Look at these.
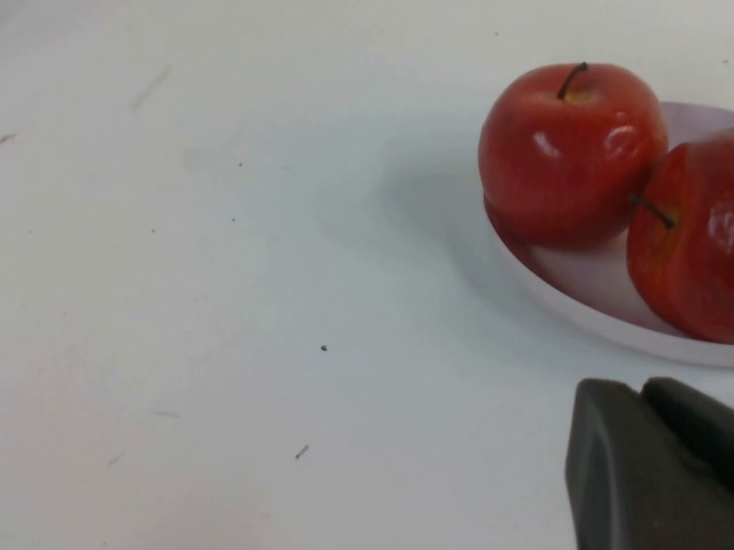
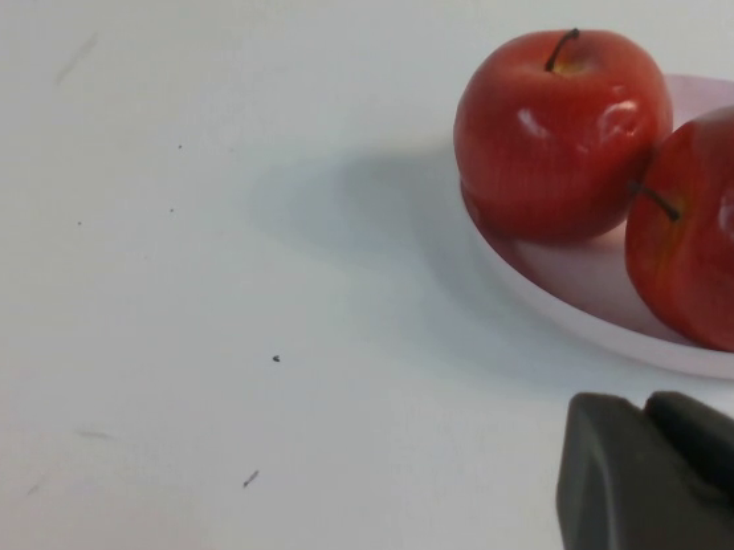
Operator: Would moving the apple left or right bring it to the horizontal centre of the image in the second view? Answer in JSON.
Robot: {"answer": "left"}
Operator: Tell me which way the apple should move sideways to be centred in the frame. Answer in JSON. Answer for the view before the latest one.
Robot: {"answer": "left"}
